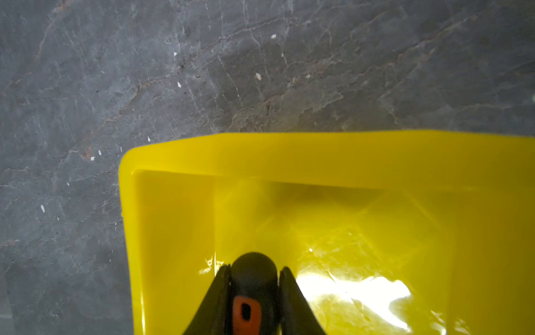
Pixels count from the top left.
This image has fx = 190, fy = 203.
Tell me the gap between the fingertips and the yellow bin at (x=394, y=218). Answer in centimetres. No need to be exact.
9

